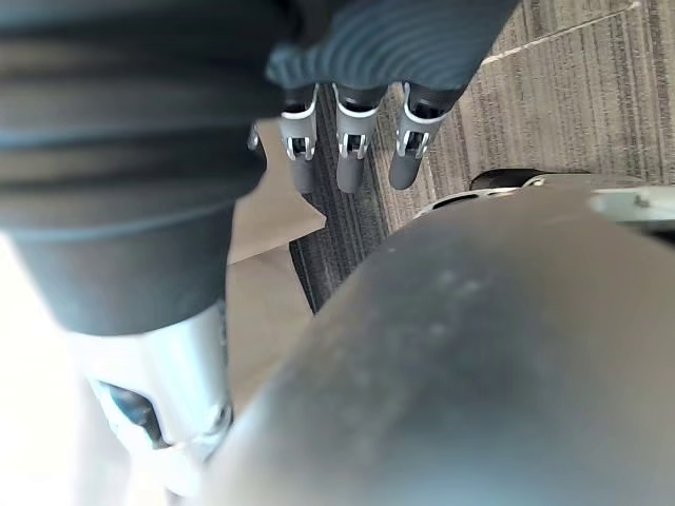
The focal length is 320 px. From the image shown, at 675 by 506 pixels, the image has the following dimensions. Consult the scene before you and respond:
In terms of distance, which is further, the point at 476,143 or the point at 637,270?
the point at 476,143

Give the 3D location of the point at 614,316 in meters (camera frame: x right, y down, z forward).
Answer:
(0.065, 0.012, 0.072)

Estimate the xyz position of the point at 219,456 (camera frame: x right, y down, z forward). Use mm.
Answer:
(-27, 48, 79)

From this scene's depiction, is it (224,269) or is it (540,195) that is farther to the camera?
(540,195)

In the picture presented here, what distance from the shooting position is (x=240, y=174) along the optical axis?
0.061 meters

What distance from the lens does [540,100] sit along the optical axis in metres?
0.444

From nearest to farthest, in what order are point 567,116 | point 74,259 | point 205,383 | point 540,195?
point 74,259 → point 205,383 → point 540,195 → point 567,116

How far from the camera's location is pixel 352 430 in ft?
0.218

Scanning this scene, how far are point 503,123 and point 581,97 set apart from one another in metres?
0.095

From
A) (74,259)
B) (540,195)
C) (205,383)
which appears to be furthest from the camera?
(540,195)

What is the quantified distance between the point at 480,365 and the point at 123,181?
7.5 centimetres

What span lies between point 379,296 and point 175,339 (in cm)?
5.4

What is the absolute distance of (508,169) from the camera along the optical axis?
48.0 centimetres

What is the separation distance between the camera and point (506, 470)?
0.176 feet

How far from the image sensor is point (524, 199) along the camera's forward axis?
0.370ft

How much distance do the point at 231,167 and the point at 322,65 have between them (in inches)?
1.14

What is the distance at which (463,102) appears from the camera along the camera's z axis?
1.623 ft

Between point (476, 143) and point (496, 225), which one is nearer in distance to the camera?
point (496, 225)

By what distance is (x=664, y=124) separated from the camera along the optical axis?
1.267ft

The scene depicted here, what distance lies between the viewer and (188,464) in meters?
0.078

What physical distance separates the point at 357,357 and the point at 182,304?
42mm

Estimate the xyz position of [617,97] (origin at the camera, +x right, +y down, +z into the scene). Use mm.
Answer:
(372, -217, 404)

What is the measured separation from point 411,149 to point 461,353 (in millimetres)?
107
